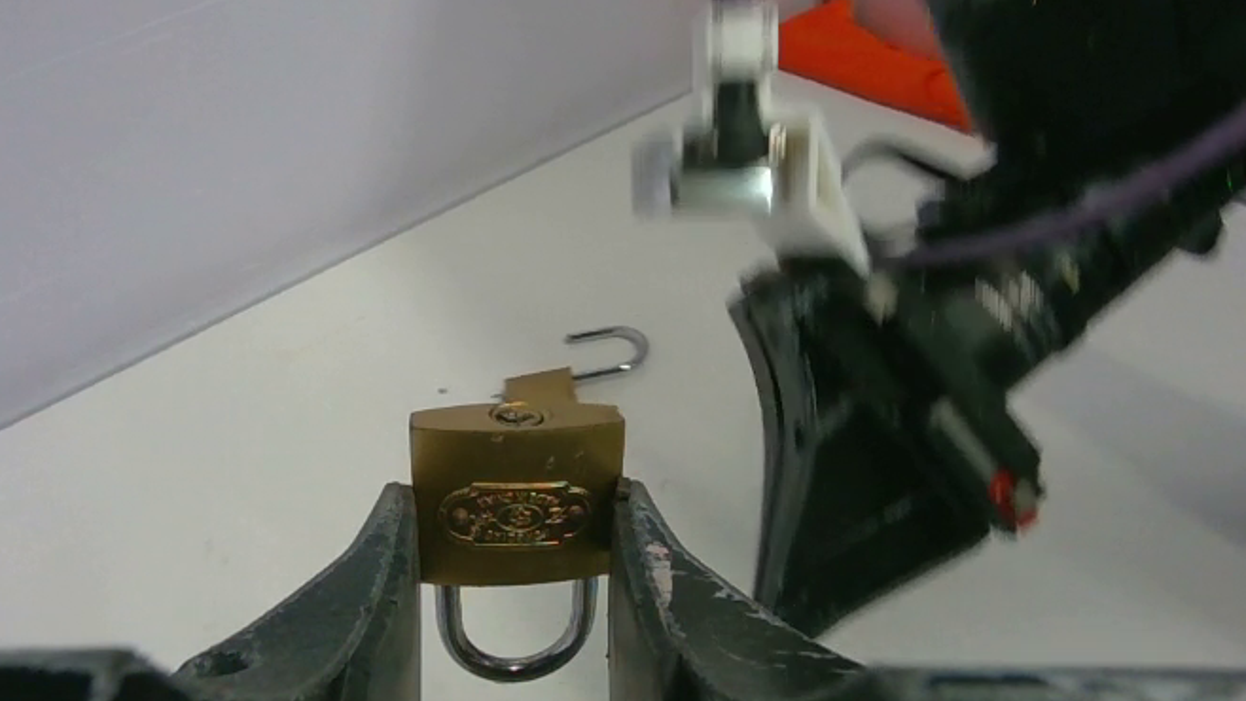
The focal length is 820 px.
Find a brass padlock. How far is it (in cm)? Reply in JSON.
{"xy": [517, 459], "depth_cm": 13.6}
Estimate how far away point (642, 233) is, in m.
0.717
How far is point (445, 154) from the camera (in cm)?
79.5
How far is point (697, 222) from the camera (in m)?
0.715
